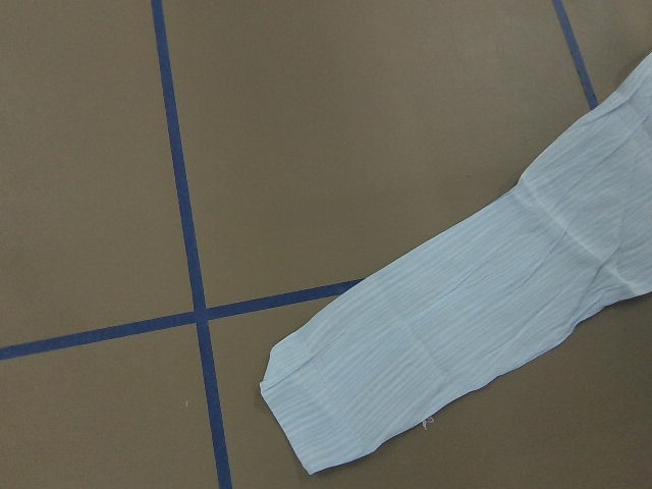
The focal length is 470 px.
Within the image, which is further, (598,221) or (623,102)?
(623,102)

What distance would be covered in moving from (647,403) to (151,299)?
43.0cm

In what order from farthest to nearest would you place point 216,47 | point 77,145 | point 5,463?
point 216,47 > point 77,145 > point 5,463

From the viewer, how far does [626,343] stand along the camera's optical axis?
0.414 metres

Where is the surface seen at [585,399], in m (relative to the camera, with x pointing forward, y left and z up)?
(0.400, -0.219, -0.129)

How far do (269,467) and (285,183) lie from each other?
236 mm

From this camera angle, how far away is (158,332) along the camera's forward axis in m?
0.389

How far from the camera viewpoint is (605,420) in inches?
15.65

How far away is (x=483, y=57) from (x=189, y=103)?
0.943 feet

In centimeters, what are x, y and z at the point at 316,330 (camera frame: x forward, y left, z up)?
(39.5, 0.9, -6.9)

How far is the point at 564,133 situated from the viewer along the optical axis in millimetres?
452

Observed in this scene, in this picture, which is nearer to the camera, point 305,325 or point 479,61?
point 305,325

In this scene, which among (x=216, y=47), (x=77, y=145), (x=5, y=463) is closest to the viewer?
(x=5, y=463)

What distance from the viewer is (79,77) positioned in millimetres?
433

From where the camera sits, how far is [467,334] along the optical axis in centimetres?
40.3

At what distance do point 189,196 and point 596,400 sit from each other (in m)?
0.391

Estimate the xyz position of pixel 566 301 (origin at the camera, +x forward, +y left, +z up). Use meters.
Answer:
(0.416, -0.211, -0.047)

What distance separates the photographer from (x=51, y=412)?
0.370 metres

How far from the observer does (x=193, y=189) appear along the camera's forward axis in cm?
41.7

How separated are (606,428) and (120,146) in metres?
0.484

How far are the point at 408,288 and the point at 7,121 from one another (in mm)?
383

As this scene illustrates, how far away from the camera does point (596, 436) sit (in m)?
0.394
